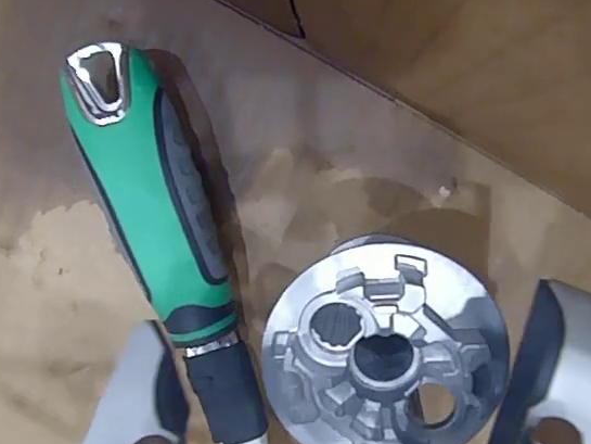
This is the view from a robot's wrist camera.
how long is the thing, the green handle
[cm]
8.7cm
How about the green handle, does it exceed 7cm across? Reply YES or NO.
NO
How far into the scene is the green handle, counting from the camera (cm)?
13.4cm
